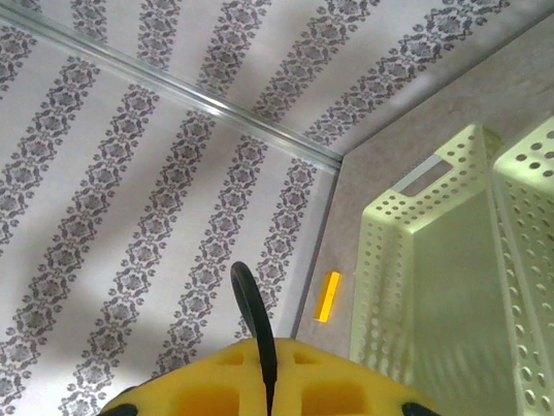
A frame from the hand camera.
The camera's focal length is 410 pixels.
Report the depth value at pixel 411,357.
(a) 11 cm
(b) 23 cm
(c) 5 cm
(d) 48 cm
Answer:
(d) 48 cm
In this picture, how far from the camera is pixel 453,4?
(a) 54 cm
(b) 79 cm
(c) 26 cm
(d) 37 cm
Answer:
(a) 54 cm
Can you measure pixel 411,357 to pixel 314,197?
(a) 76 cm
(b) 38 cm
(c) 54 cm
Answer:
(c) 54 cm
